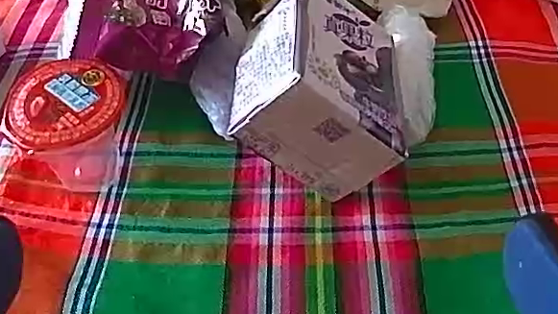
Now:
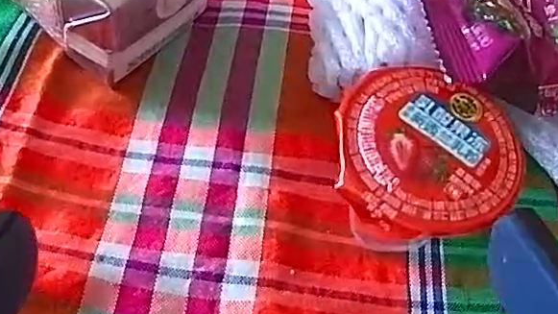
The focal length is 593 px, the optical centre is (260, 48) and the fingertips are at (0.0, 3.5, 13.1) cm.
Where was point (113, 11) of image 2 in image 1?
out of view
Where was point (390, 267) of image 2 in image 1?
[83, 201]
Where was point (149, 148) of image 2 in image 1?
out of view
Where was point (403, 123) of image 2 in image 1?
[44, 91]
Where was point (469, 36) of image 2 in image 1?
[101, 32]
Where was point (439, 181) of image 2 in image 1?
[52, 120]
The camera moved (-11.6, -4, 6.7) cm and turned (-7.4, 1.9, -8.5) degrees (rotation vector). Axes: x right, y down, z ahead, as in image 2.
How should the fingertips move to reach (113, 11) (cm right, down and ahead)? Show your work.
In image 1: out of view, so can't triangulate
Depth by eye ≈ 15.8 cm
Right of the camera = (x - centre x) * depth / focal length = (113 - 260) * 15.8 / 593 = -3.9 cm
Down from the camera = (y - centre y) * depth / focal length = (11 - 48) * 15.8 / 593 = -1.0 cm
From the fingertips = (right, down, depth) - fingertips = (-3.9, -1.0, 15.8) - (0.0, 3.5, 13.1) = (-3.9, -4.5, 2.7) cm
Between the fingers? no
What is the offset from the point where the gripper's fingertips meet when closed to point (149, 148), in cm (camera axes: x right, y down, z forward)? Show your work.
In image 1: out of view, so can't triangulate
Depth by eye ≈ 16.9 cm
Right of the camera = (x - centre x) * depth / focal length = (149 - 260) * 16.9 / 593 = -3.2 cm
Down from the camera = (y - centre y) * depth / focal length = (148 - 48) * 16.9 / 593 = 2.8 cm
From the fingertips = (right, down, depth) - fingertips = (-3.2, 2.8, 16.9) - (0.0, 3.5, 13.1) = (-3.2, -0.7, 3.8) cm
Between the fingers? no
